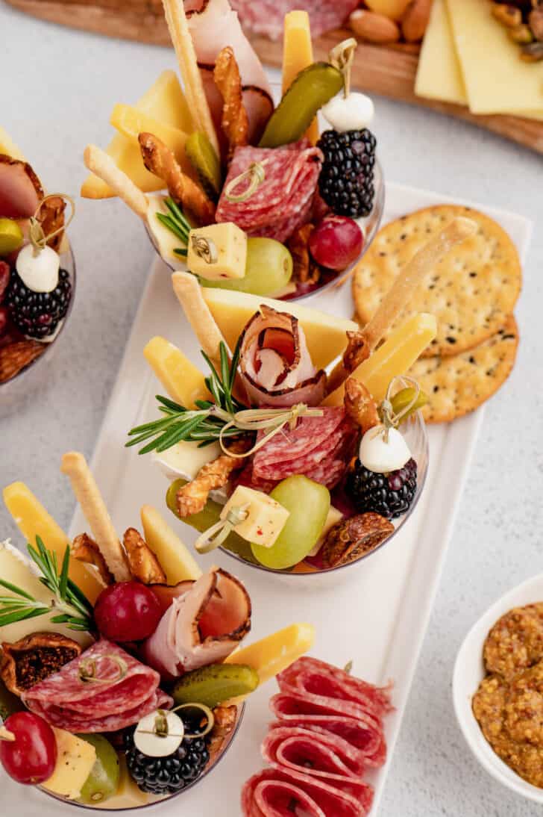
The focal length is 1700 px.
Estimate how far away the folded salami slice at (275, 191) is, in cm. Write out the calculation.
Opposite edges: (304, 140), (274, 239)
Real size ≈ 3.5 cm
Size in the image = √((304 - 274)² + (239 - 140)²) = 103 px
Depth = focal length × real size / size in the image = 1700 × 3.5 / 103 = 57.8 cm
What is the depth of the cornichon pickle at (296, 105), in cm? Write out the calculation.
Opposite edges: (333, 65), (265, 148)
Real size ≈ 3.7 cm
Size in the image = √((333 - 265)² + (148 - 65)²) = 107 px
Depth = focal length × real size / size in the image = 1700 × 3.7 / 107 = 58.8 cm
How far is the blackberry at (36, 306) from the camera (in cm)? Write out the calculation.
Opposite edges: (65, 269), (19, 333)
Real size ≈ 2.7 cm
Size in the image = √((65 - 19)² + (333 - 269)²) = 79 px
Depth = focal length × real size / size in the image = 1700 × 2.7 / 79 = 58.1 cm
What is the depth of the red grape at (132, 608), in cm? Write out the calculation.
Opposite edges: (93, 613), (163, 613)
Real size ≈ 2.2 cm
Size in the image = 163 - 93 = 70 px
Depth = focal length × real size / size in the image = 1700 × 2.2 / 70 = 53.4 cm
